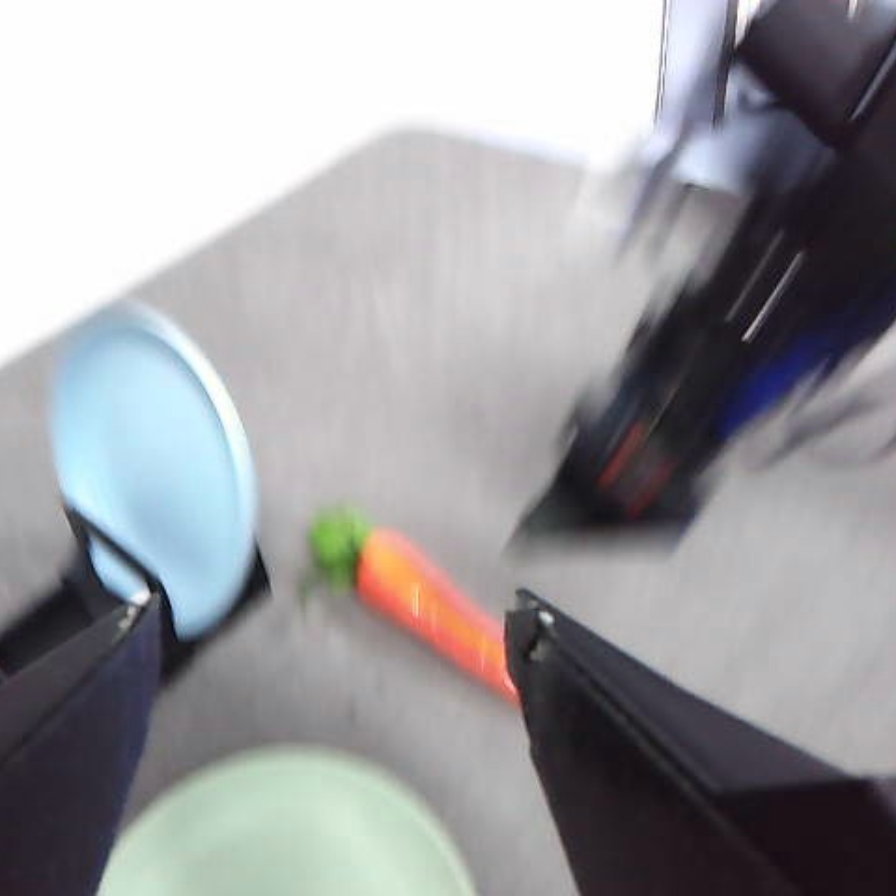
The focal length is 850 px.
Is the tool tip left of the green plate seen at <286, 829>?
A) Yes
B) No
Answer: B
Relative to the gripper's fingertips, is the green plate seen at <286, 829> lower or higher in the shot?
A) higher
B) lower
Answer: B
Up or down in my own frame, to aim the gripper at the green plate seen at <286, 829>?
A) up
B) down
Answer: B
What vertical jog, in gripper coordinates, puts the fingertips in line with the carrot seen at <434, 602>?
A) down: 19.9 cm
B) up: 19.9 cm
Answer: A
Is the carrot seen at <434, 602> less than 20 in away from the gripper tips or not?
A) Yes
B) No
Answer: A
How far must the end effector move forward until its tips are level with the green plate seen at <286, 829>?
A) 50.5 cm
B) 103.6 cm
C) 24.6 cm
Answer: C
